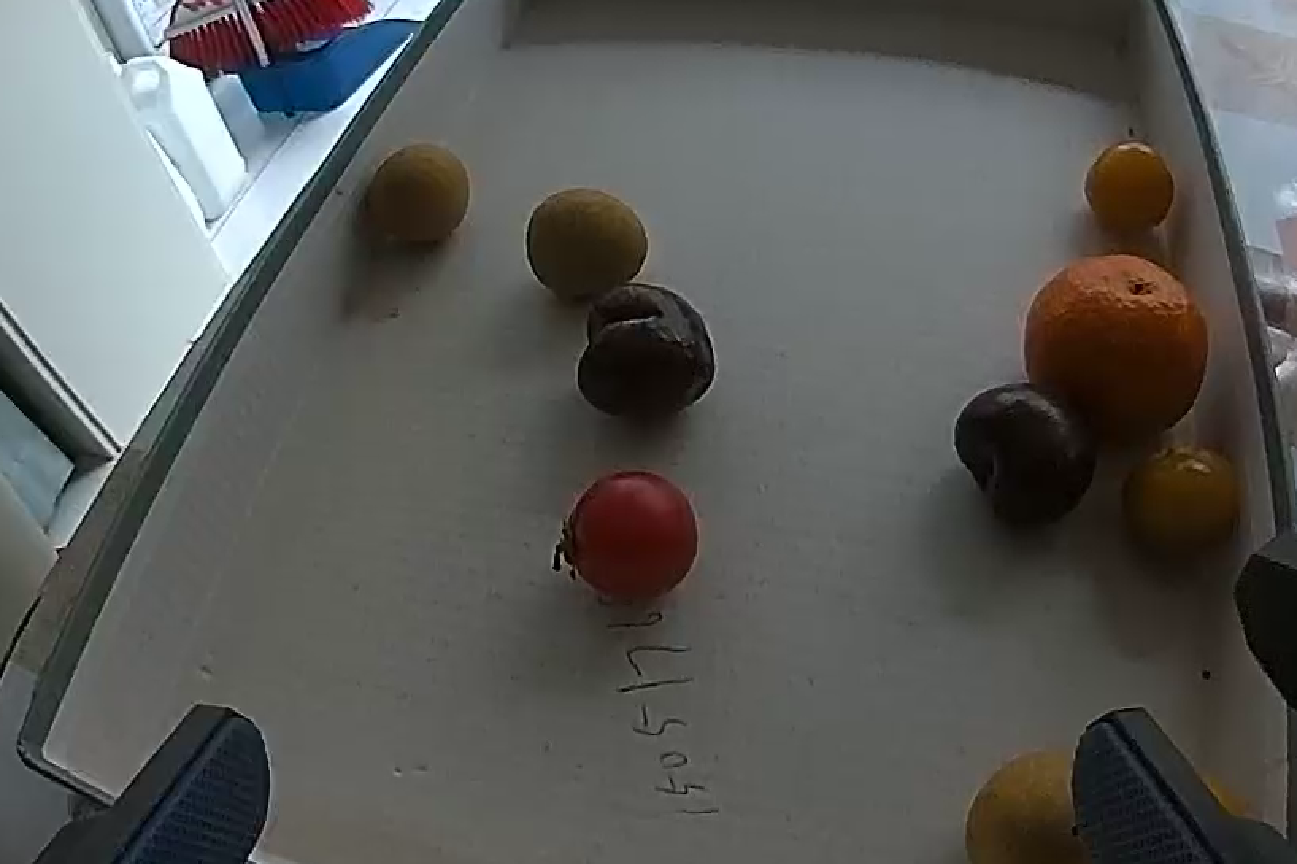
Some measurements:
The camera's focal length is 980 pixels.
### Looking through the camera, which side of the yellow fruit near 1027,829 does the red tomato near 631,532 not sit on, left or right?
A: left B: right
B

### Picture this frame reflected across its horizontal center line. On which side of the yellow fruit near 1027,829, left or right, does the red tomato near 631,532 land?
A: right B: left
B

